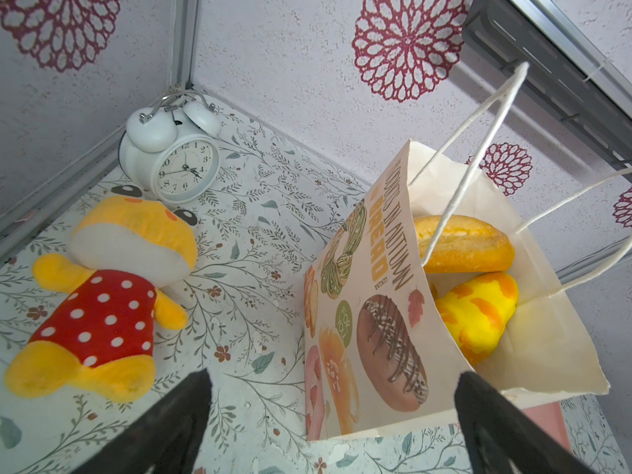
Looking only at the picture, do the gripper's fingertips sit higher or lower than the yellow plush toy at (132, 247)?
lower

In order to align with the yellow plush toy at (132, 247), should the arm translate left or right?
left

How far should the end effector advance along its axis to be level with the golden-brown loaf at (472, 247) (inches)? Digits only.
6.0

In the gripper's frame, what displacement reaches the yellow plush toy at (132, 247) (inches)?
7.6 to the left, 1.6 down, 6.7 forward

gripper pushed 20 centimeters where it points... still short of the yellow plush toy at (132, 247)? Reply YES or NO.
NO

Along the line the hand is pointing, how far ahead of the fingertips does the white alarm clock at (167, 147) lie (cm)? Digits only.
26.3

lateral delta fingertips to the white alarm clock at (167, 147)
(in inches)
7.4 to the left

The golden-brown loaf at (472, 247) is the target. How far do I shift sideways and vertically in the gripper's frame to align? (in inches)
5.2 to the right, 1.3 down

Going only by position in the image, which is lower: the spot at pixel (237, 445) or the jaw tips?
the spot at pixel (237, 445)

